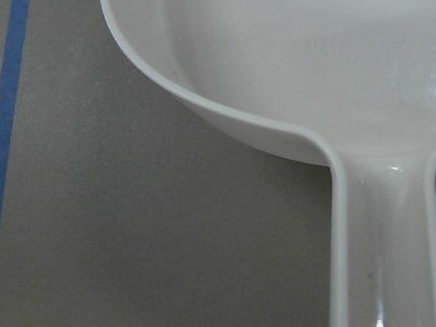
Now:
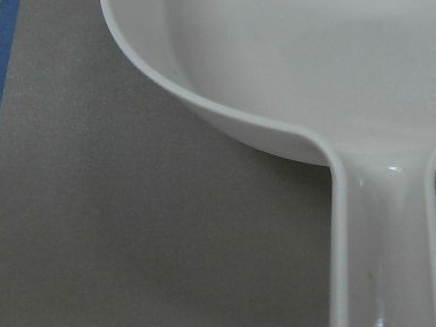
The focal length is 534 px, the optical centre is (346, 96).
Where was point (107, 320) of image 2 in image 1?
[123, 295]
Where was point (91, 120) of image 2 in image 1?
[99, 116]
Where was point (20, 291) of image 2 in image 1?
[41, 273]
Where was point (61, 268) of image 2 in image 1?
[78, 251]
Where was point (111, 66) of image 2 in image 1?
[115, 66]
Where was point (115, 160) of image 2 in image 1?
[123, 151]
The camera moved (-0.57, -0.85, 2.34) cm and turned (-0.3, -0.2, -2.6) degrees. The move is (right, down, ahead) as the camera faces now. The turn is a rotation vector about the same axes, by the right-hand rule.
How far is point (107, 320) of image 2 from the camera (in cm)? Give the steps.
Same point in image 1: (123, 295)
Lens distortion: small
With the camera's turn undone = (123, 295) rotated by (0.3, 0.2, 2.6) degrees = (117, 281)
Shift in y = 281 - 320 = -39 px
Pixels from centre = 281 - 96 = 185 px
Depth = (focal length · move down - pixels from centre · move ahead) / shift = (534 · (-0.85) - 185 · 2.34) / (-39) = (-453.9 - 432.9) / (-39) = -886.8 / (-39) = 22.7 cm
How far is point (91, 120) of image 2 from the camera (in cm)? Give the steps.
Same point in image 1: (99, 116)
Lens distortion: small
With the camera's turn undone = (99, 116) rotated by (0.3, 0.2, 2.6) degrees = (101, 102)
Shift in y = 102 - 120 = -18 px
Pixels from centre = 102 - 96 = 6 px
Depth = (focal length · move down - pixels from centre · move ahead) / shift = (534 · (-0.85) - 6 · 2.34) / (-18) = (-453.9 - 14.04) / (-18) = -467.94 / (-18) = 26.0 cm
